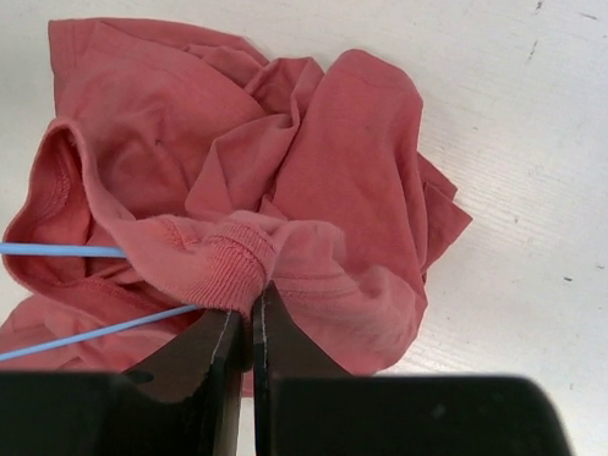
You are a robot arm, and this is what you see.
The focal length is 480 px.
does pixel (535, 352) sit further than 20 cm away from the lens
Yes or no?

Yes.

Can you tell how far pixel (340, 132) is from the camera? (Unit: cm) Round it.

Roughly 28 cm.

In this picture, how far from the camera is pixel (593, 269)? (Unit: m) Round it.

Its depth is about 0.33 m.

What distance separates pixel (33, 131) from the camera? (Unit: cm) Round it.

38 cm from the camera.

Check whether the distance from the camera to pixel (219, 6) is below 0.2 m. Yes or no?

No.

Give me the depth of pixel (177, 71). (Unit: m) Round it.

Roughly 0.33 m from the viewpoint.

